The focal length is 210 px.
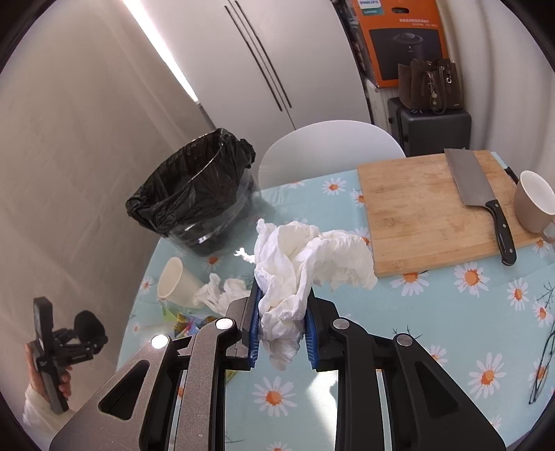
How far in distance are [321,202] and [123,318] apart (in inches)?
30.47

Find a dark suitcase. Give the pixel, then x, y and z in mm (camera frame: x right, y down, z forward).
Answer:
(434, 128), at (650, -421, 629)

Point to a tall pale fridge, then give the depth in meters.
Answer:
(264,66), 0.955 meters

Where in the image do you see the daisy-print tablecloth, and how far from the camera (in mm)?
(434, 305), 220 mm

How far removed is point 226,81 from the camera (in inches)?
40.84

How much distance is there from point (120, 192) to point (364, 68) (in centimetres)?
133.4

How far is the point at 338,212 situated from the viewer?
0.388 metres

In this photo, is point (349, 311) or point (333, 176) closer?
point (349, 311)

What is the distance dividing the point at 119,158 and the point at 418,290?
1007 millimetres

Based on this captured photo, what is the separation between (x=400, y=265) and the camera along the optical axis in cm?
26.3

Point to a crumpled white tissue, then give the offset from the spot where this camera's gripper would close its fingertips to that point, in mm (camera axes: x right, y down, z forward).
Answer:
[305,264], offset (12, -21, -31)

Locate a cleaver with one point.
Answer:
(479, 194)

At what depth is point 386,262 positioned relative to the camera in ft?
0.902

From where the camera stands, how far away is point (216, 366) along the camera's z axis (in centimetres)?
5.4

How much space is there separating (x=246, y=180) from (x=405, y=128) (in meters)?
0.785

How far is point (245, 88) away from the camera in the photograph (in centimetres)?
107.7

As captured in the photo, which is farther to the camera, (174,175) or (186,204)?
(174,175)

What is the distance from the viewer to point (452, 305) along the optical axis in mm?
206

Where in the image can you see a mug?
(534, 201)

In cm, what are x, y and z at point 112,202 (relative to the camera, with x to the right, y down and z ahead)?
(-62.1, -10.7, 62.8)

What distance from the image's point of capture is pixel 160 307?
424 mm

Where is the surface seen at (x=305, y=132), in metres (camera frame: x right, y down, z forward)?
(0.074, -0.256, 0.513)
